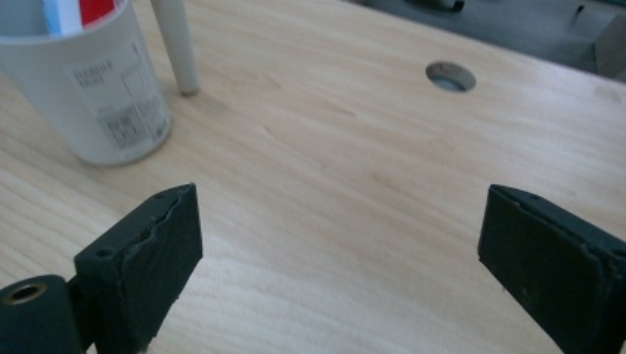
> Which one is closer to the lens, the point at 505,46 or the labelled cup @ 96,89, in this image?
The labelled cup @ 96,89.
> At what distance from the camera does the thin white rod @ 177,44 appear? In millimetres, please.
About 234 mm.
> please estimate depth for the point at 251,22
In millimetres, please.
About 351 mm.
> depth of the point at 172,291
In millimetres, please.
About 77 mm.
> What distance separates the labelled cup @ 96,89 from the thin white rod @ 177,44? In millimetres, please.
About 82 mm.
